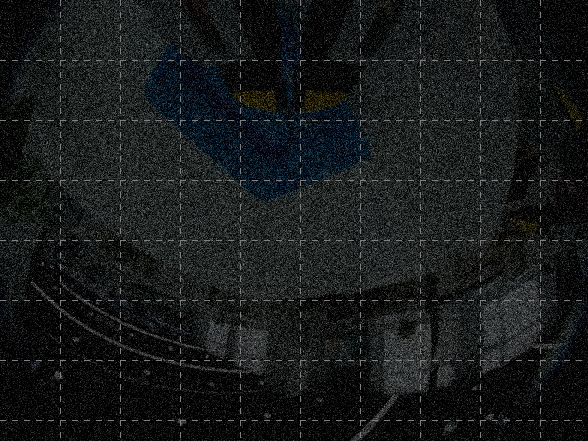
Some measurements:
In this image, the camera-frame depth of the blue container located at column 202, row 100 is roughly 0.15m.
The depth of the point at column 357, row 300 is 2.01m.
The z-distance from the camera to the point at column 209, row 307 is 2.29m.
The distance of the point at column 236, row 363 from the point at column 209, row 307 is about 3.76m.
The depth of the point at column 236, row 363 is 4.17m.
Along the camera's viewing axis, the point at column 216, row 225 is 0.37m out.
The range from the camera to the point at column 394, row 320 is 2.01m.
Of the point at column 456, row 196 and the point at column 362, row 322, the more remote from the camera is the point at column 362, row 322.
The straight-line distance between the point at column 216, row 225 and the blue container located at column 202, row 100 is 0.26m.
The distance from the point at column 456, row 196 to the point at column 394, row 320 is 2.61m.
